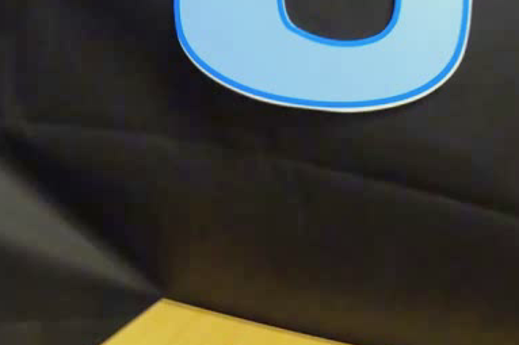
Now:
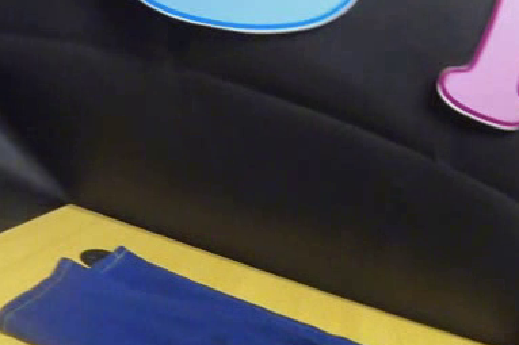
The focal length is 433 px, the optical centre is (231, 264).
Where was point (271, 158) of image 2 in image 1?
[387, 244]
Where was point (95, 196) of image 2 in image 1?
[190, 290]
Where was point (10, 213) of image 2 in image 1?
[100, 312]
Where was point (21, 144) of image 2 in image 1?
[102, 241]
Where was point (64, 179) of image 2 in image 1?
[152, 273]
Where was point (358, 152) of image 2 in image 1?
[478, 229]
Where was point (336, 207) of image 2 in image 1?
[458, 286]
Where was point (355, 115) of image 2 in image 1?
[474, 191]
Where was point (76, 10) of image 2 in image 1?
[138, 94]
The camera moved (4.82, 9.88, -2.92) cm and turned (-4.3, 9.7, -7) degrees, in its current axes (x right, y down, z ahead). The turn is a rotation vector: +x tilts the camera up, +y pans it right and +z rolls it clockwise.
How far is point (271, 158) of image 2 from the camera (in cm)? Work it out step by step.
Match in image 1: (387, 244)
Lens distortion: too large to triangulate
Estimated depth ≈ 49.8 cm
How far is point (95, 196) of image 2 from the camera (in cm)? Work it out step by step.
Match in image 1: (190, 290)
Lens distortion: too large to triangulate
Estimated depth ≈ 62.2 cm
